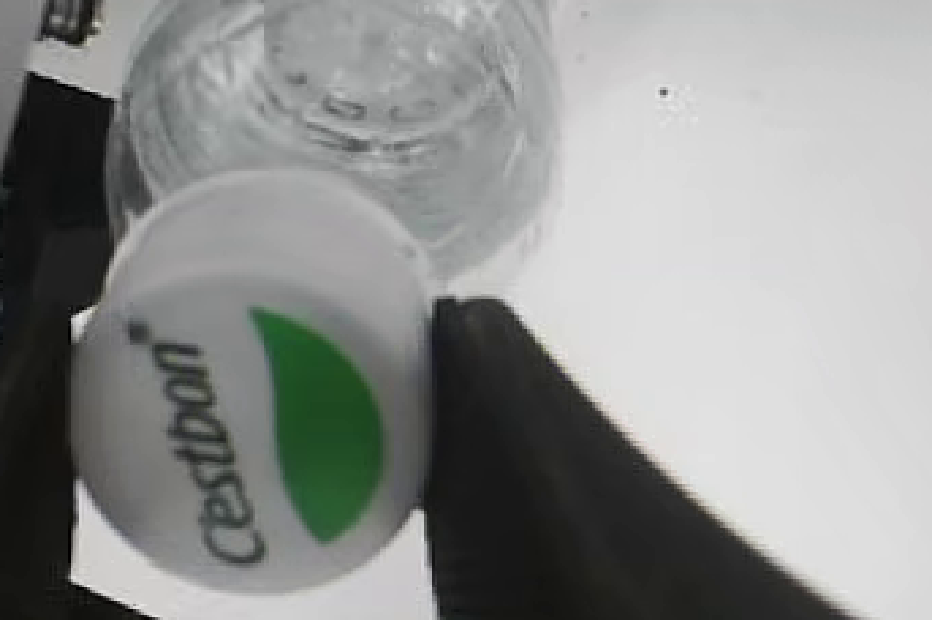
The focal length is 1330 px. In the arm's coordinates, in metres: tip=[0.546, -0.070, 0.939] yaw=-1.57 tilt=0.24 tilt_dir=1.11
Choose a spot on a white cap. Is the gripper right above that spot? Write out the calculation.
White cap: at (251, 425)
Spot straight below the gripper: (257, 401)
Gap right in the image ≈ 0.002 m
Gap up in the image ≈ 0.005 m
Image right, in the arm's axes = (cos(yaw), sin(yaw)) = (cos(-1.57), sin(-1.57)) = (0.001, -1.000)
Image up, in the arm's axes = (-sin(yaw), cos(yaw)) = (1.000, 0.001)
Move = gap right × image right + gap up × image up = 0.002 × (0.001, -1.000) + 0.005 × (1.000, 0.001) = (0.005, -0.002) m
New position = tip + move = (0.546, -0.070) + (0.005, -0.002) = (0.551, -0.072) m
Length of the move = √(0.005² + (-0.002)²) = 0.005 m
Lined up (within 0.02 m)? 0.005 < 0.02, so yes
